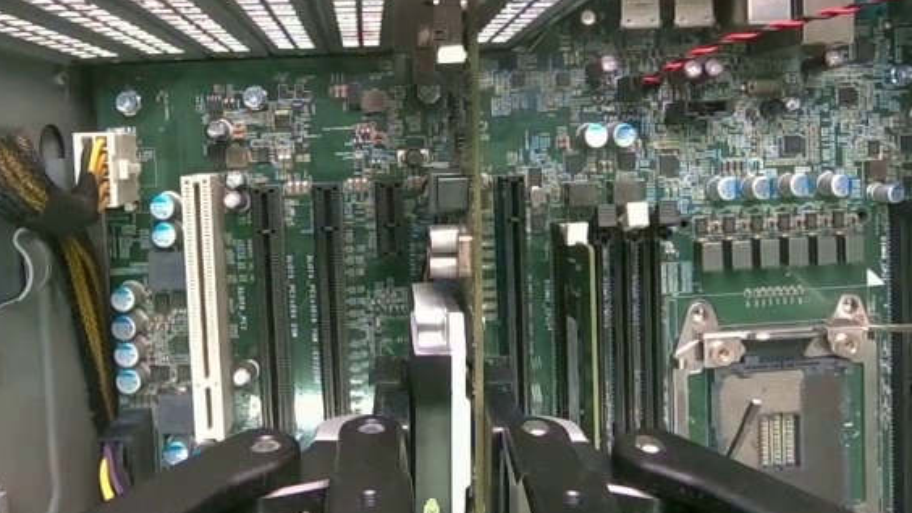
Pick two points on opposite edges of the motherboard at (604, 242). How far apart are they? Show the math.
True size ~ 26.9 cm
Endpoints: (137, 205), (891, 266)
Size in pixels = sqrt((891 - 137)**2 + (266 - 205)**2) = 756 px
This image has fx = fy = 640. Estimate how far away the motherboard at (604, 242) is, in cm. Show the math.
Distance from the camera = focal length * true size / size in pixels = 640 * 26.9 / 756 = 22.8 cm
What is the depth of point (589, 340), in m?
0.209
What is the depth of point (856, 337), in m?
0.226
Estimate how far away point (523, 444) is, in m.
0.110
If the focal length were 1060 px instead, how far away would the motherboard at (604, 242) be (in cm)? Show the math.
Distance from the camera = focal length * true size / size in pixels = 1060 * 26.9 / 756 = 37.7 cm
